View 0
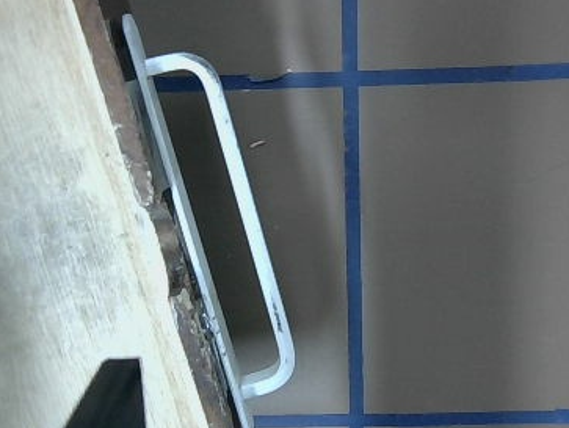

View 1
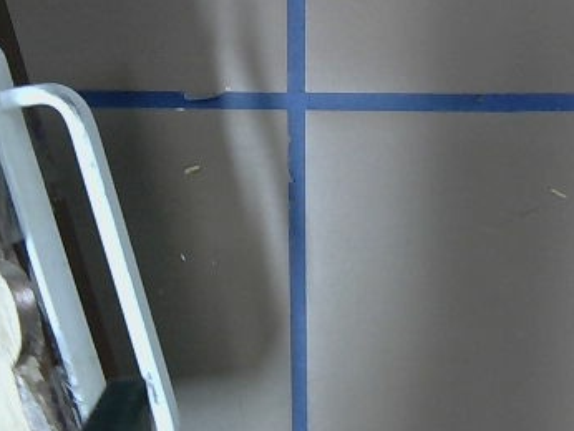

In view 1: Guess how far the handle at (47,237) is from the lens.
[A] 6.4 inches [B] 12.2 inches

B

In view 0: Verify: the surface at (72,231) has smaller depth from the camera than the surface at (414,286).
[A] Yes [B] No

A

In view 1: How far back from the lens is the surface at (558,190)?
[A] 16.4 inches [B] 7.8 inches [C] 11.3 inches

A

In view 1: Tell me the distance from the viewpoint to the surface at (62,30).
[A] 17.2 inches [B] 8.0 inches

A

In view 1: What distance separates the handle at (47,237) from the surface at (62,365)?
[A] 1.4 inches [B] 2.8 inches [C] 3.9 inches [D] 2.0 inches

D

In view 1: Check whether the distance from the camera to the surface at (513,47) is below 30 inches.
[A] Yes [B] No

A

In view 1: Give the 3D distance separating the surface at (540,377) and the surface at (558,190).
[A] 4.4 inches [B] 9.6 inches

A

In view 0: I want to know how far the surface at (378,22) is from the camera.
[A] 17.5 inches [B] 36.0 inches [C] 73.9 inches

A

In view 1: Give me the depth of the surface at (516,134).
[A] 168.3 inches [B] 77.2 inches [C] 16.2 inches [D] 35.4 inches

C

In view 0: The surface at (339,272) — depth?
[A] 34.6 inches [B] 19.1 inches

B

